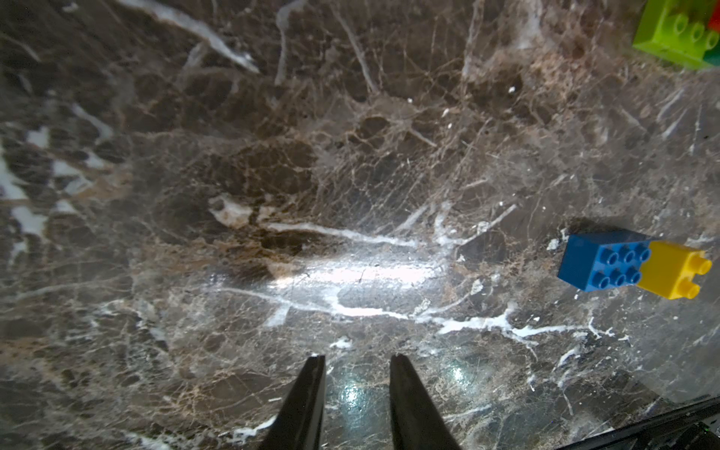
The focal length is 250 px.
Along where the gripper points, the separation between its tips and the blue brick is 7.2 centimeters.
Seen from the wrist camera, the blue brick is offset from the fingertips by 15.9 centimeters to the right.
